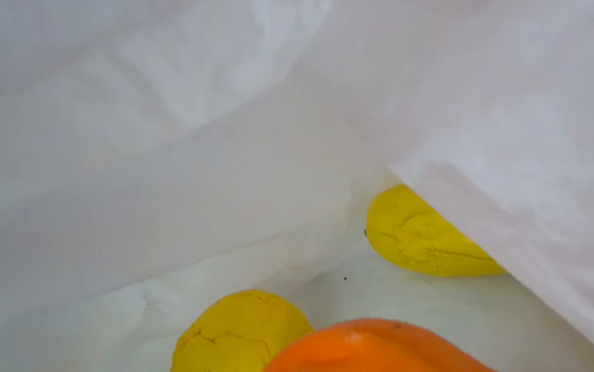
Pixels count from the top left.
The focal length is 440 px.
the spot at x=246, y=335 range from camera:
0.211 m
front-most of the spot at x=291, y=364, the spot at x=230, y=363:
the spot at x=291, y=364
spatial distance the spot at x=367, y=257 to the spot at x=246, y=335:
0.104 m
